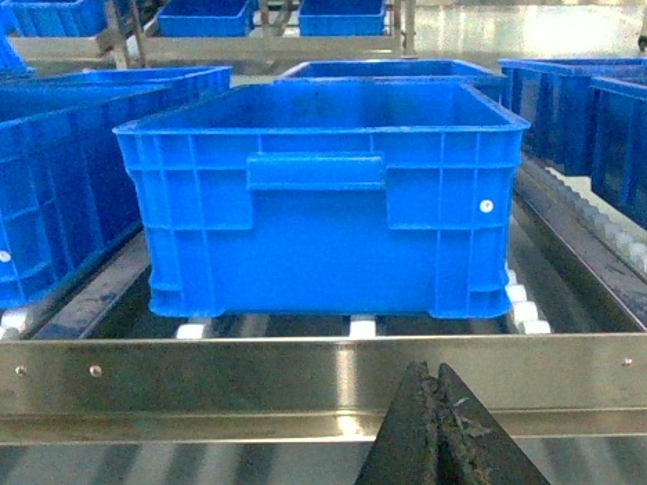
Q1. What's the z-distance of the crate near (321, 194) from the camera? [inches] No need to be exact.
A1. ~17 in.

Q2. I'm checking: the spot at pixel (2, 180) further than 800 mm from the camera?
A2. No.

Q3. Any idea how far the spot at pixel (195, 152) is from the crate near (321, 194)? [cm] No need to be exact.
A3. ~10 cm.

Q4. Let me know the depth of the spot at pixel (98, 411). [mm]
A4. ~444 mm.

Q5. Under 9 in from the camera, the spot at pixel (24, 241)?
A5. No.

